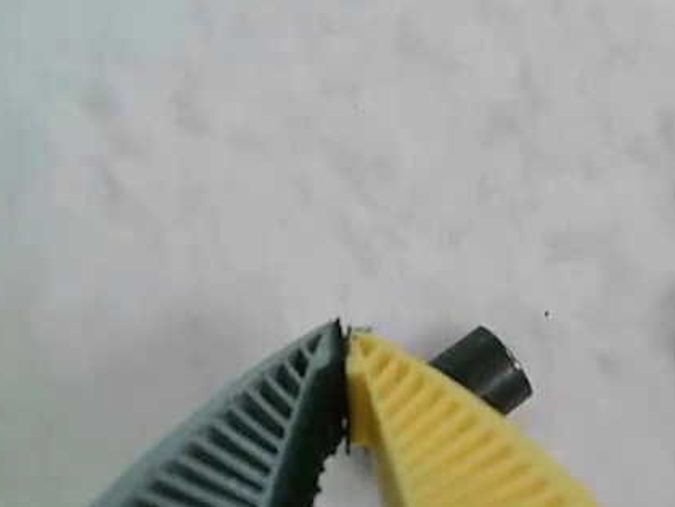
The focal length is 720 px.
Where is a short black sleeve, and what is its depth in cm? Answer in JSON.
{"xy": [482, 369], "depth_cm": 15.1}
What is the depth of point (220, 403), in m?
0.109
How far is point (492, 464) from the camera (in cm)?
9.6
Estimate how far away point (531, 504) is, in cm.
8.9
